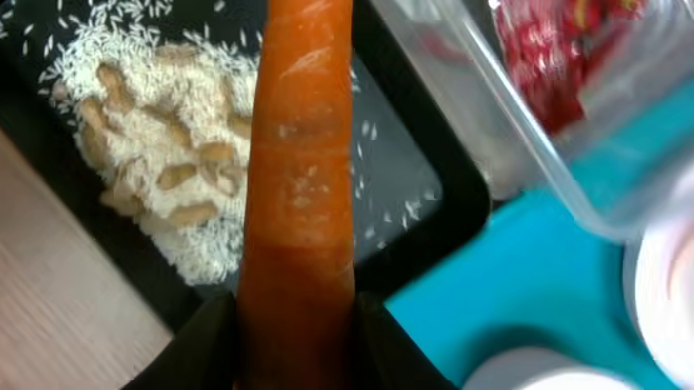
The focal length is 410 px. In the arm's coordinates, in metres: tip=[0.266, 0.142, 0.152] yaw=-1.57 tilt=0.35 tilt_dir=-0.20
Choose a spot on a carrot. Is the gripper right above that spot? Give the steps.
Carrot: at (298, 281)
Going straight down, the gripper lands at: (290, 309)
Gap right in the image ≈ 0.001 m
Gap up in the image ≈ 0.013 m
Image right, in the arm's axes = (cos(yaw), sin(yaw)) = (cos(-1.57), sin(-1.57)) = (0.001, -1.000)
Image up, in the arm's axes = (-sin(yaw), cos(yaw)) = (1.000, 0.001)
Move = gap right × image right + gap up × image up = 0.001 × (0.001, -1.000) + 0.013 × (1.000, 0.001) = (0.013, -0.001) m
Target = tip + move = (0.266, 0.142) + (0.013, -0.001) = (0.279, 0.141) m
Distance to move = √(0.013² + (-0.001)²) = 0.013 m
Lined up (within 0.02 m)? 0.013 < 0.02, so yes
